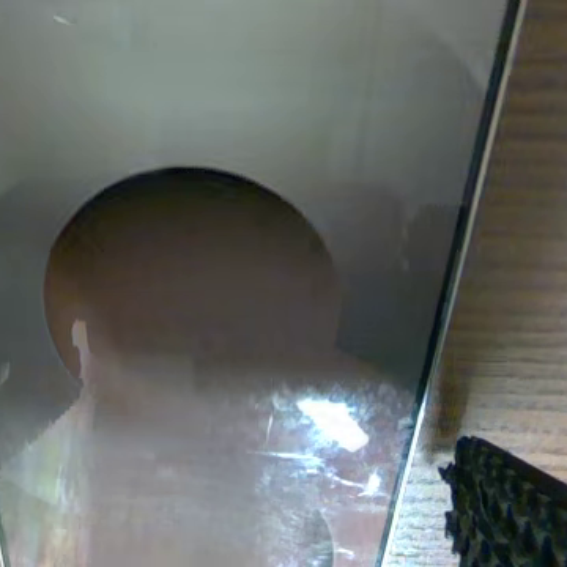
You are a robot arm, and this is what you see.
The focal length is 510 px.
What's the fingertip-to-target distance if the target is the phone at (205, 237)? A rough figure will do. ~4 centimetres
